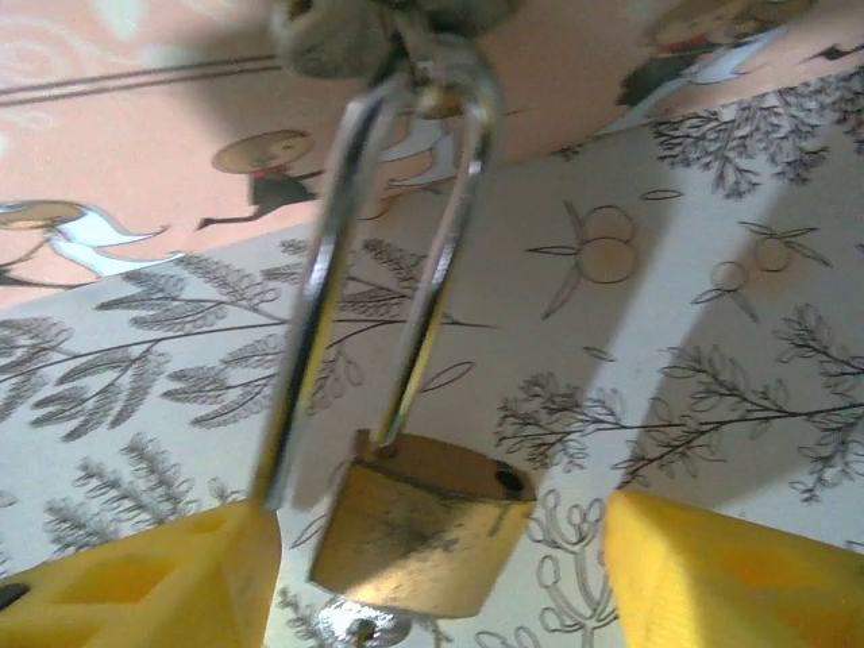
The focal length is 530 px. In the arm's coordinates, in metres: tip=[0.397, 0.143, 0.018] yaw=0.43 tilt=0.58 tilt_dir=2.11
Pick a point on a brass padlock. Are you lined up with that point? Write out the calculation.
Brass padlock: pixel (425, 525)
Going straight down, the gripper lands at: (442, 524)
Offset right in the image ≈ -0.002 m
Offset up in the image ≈ 0.003 m
Image right, in the arm's axes = (cos(yaw), sin(yaw)) = (cos(0.43), sin(0.43)) = (0.909, 0.417)
Image up, in the arm's axes = (-sin(yaw), cos(yaw)) = (-0.417, 0.909)
Move = offset right × image right + offset up × image up = -0.002 × (0.909, 0.417) + 0.003 × (-0.417, 0.909) = (-0.003, 0.002) m
New position = tip + move = (0.397, 0.143) + (-0.003, 0.002) = (0.394, 0.145) m
Distance to move = √((-0.003)² + 0.002²) = 0.004 m
Lined up (within 0.02 m)? 0.004 < 0.02, so yes
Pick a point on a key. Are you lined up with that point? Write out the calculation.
Key: pixel (355, 624)
Going straight down, the gripper lands at: (442, 524)
Offset right in the image ≈ -0.017 m
Offset up in the image ≈ -0.018 m
Image right, in the arm's axes = (cos(yaw), sin(yaw)) = (cos(0.43), sin(0.43)) = (0.909, 0.417)
Image up, in the arm's axes = (-sin(yaw), cos(yaw)) = (-0.417, 0.909)
Move = offset right × image right + offset up × image up = -0.017 × (0.909, 0.417) + (-0.018) × (-0.417, 0.909) = (-0.008, -0.023) m
New position = tip + move = (0.397, 0.143) + (-0.008, -0.023) = (0.389, 0.120) m
Distance to move = √((-0.008)² + (-0.023)²) = 0.024 m
Lined up (within 0.02 m)? 0.024 ≥ 0.02, so no
